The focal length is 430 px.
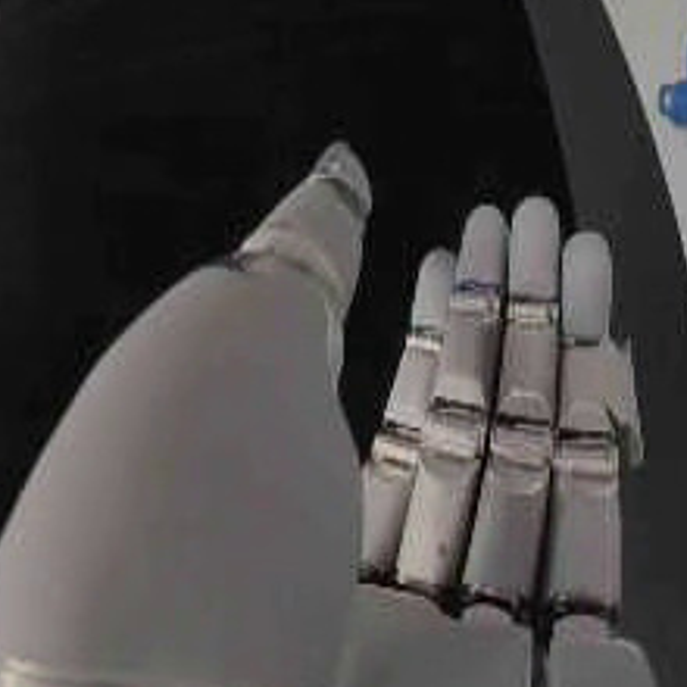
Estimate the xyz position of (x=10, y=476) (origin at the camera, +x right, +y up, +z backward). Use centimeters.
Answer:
(-59.9, -19.8, -61.4)

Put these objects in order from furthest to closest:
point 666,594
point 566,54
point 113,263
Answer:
point 113,263, point 566,54, point 666,594

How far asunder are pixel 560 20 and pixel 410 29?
501mm

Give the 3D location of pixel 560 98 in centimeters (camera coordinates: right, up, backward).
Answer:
(23.4, 20.6, -39.6)

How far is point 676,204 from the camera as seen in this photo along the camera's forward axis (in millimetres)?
216

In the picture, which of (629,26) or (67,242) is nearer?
(629,26)

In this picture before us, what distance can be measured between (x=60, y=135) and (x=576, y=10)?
1.017 meters

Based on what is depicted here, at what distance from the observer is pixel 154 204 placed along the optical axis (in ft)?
2.413

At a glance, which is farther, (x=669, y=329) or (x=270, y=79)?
(x=270, y=79)

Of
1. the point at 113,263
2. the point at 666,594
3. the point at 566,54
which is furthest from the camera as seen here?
the point at 113,263

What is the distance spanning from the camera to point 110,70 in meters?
0.851

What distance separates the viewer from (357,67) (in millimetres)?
777

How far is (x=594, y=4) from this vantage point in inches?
11.56

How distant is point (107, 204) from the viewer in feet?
2.451

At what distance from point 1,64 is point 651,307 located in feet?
5.270

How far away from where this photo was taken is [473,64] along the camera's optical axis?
2.450 feet

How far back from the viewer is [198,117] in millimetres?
778

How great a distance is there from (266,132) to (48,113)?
0.612m

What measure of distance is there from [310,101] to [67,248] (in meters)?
0.536

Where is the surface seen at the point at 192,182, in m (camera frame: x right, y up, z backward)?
(-0.278, 0.240, -0.740)

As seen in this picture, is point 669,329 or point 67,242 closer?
point 669,329

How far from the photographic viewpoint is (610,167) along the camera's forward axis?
0.309 meters

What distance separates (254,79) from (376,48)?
25.2cm
